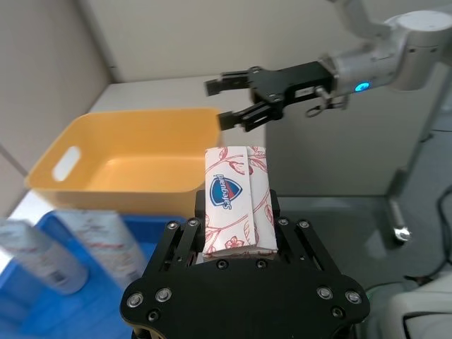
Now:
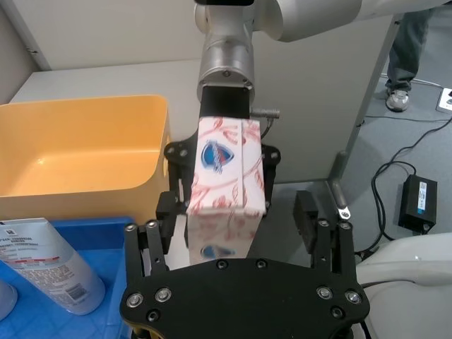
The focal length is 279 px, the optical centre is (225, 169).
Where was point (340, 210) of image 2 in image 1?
[396, 230]
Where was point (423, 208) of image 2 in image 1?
out of view
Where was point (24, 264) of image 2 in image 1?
[96, 248]
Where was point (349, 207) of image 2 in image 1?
[409, 228]
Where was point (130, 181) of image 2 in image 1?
[184, 185]
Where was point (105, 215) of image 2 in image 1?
[161, 214]
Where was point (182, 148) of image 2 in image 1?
moved
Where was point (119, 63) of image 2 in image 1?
[181, 76]
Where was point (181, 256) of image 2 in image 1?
hidden
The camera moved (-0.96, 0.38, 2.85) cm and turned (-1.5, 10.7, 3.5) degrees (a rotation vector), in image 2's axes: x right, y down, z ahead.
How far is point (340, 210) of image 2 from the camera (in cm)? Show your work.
Match in image 1: (396, 230)
Lens distortion: small
With the camera's turn undone = (396, 230) rotated by (1.5, -10.7, -3.5) degrees = (333, 209)
Shift in x = 333 - 340 = -7 px, too small to triangulate
Depth by eye ≈ 121.6 cm
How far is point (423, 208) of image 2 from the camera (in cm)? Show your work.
Match in image 1: out of view, so can't triangulate
Depth by eye ≈ 120.2 cm
